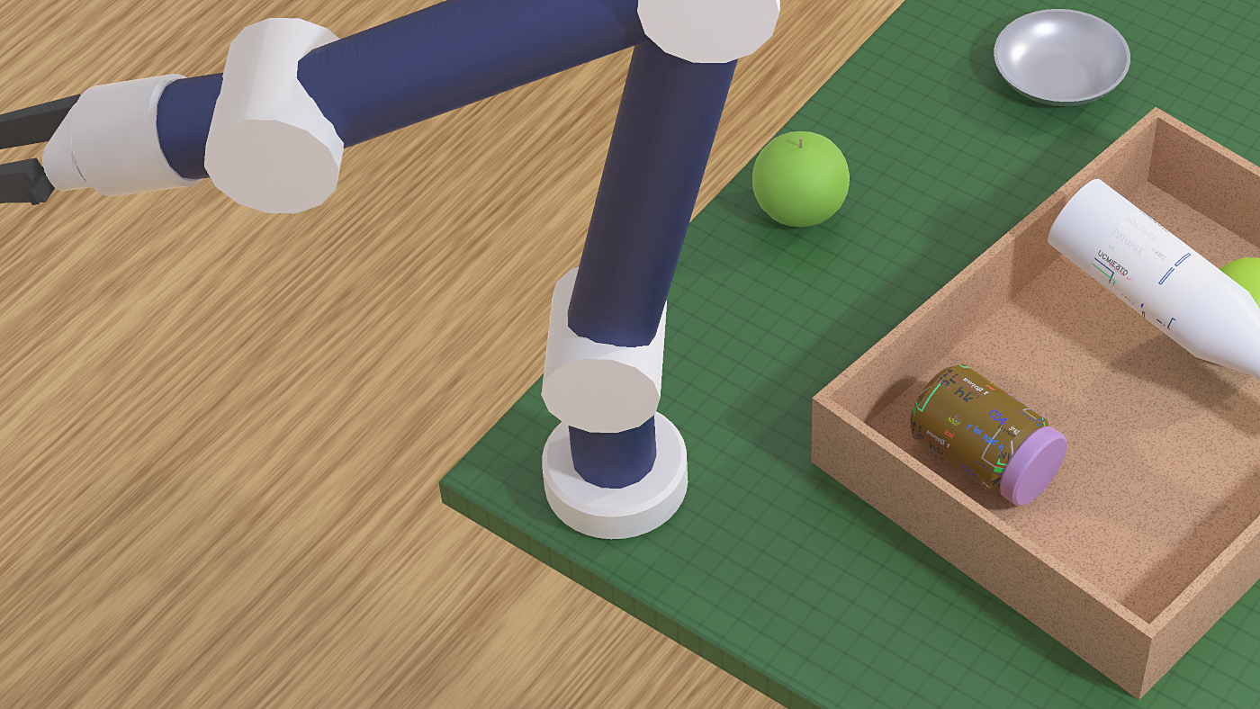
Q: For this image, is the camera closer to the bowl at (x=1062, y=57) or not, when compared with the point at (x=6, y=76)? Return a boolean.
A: True
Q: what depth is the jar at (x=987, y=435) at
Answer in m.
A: About 1.75 m.
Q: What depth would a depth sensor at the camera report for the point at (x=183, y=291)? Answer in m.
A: About 2.90 m.
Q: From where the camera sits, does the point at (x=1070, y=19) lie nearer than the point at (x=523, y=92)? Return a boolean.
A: True
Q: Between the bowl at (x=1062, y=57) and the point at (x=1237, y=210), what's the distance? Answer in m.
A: About 0.23 m.
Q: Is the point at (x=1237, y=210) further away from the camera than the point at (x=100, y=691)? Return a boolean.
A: False
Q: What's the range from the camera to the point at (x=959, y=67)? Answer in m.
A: About 2.08 m.
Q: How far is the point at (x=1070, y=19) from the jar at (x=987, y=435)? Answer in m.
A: About 0.49 m.
